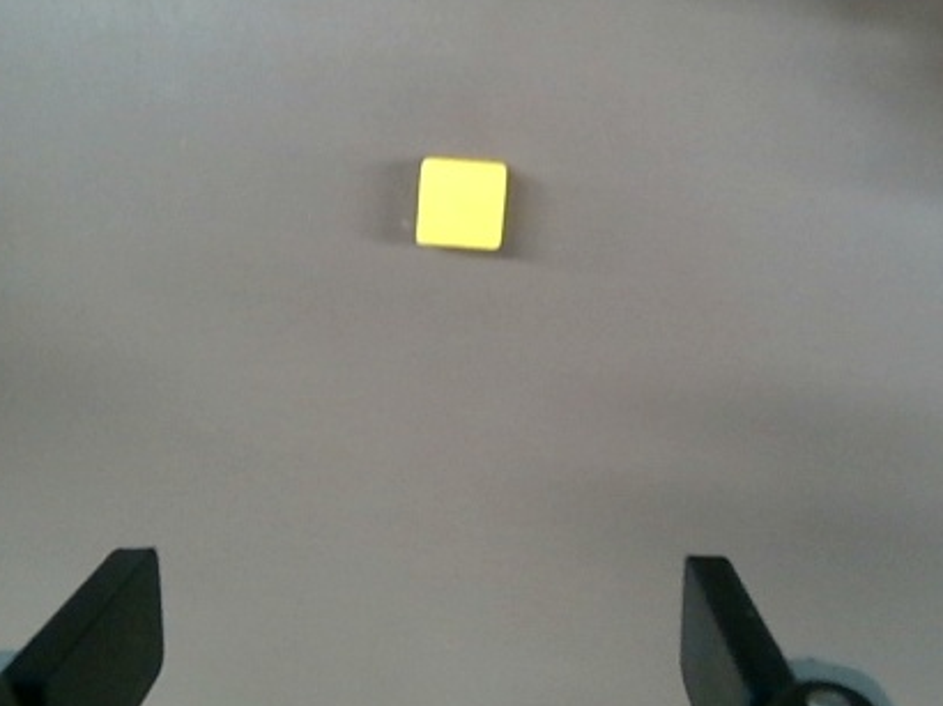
> How far am I from the block seen at 463,203, measured at the fingertips?
I'd put it at 36.9 centimetres.
